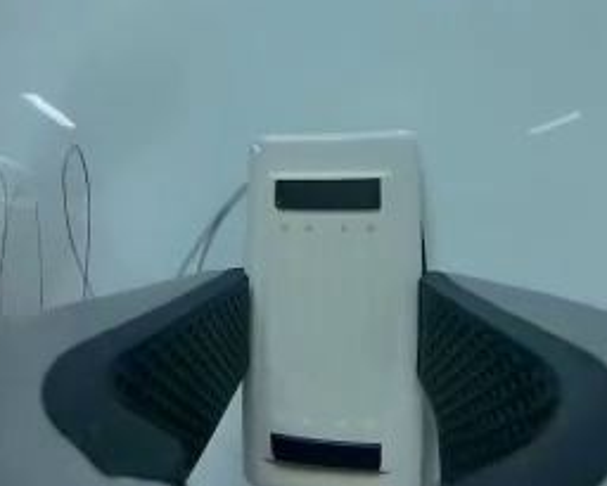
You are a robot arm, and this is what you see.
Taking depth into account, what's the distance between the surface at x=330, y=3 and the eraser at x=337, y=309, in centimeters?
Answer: approx 11.6 centimeters
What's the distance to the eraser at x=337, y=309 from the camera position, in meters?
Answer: Somewhere near 0.117 meters.
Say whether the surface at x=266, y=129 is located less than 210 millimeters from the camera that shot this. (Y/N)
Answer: Y
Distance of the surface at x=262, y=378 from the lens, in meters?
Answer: Maybe 0.126 meters.
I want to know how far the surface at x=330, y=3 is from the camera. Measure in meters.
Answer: About 0.121 meters.
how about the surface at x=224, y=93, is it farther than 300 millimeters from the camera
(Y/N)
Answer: N
